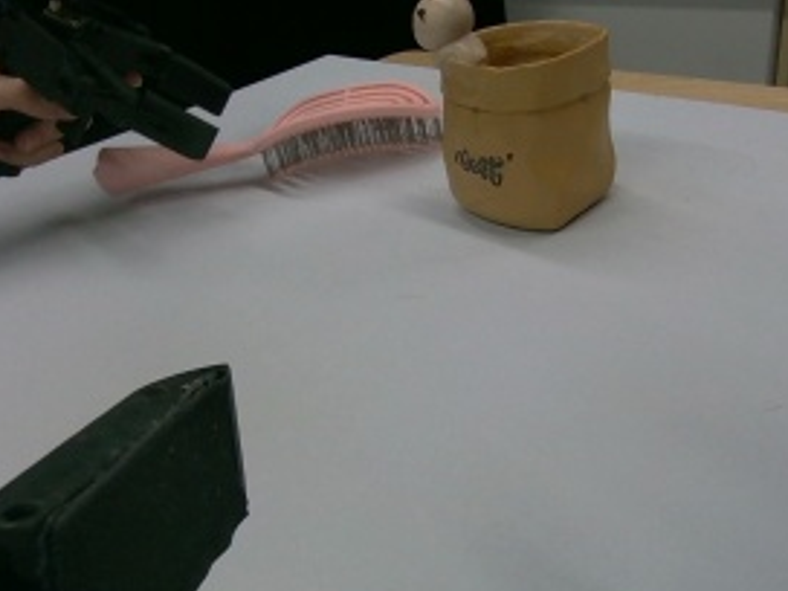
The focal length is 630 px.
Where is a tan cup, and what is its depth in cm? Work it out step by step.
Location: (528, 134)
Edge pixels: (443, 128), (605, 122)
Apparent size = sqrt((605 - 443)^2 + (128 - 122)^2) = 162 px
True size: about 7.4 cm
Depth = focal length * true size / apparent size = 630 * 7.4 / 162 = 28.8 cm
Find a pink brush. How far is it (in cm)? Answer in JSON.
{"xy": [378, 117], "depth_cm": 38.7}
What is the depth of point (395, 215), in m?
0.341
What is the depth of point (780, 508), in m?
0.166
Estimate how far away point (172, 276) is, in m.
0.326
